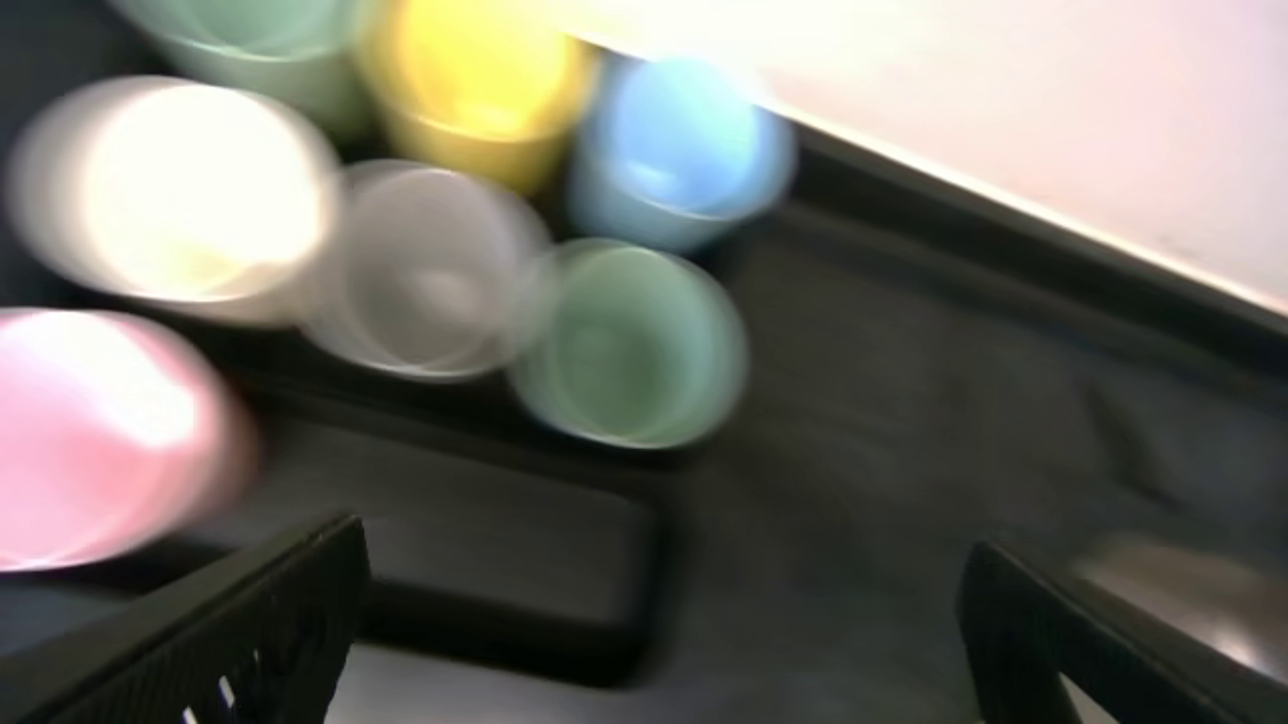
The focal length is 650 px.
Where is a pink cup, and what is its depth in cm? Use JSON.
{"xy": [123, 441], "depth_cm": 20.1}
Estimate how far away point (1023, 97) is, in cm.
27.2
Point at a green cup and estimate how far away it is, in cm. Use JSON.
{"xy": [628, 373], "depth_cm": 25.7}
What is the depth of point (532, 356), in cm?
22.8
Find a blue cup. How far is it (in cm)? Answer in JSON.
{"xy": [687, 153], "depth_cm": 28.0}
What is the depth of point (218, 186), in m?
0.227
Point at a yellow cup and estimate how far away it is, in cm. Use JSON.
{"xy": [479, 77], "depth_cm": 26.0}
